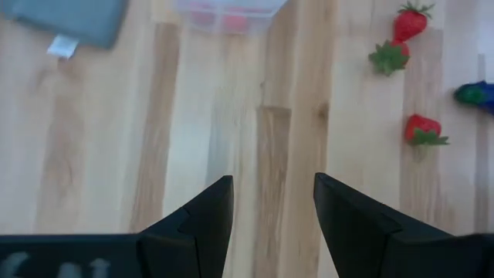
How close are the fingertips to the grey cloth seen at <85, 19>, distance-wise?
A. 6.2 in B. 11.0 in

B. 11.0 in

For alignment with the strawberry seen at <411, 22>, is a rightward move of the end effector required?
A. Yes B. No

A. Yes

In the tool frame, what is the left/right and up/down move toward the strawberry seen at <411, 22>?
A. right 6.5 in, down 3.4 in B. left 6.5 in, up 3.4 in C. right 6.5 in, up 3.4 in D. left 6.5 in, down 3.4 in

C. right 6.5 in, up 3.4 in

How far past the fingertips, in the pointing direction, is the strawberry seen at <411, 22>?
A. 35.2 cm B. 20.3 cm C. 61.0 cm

B. 20.3 cm

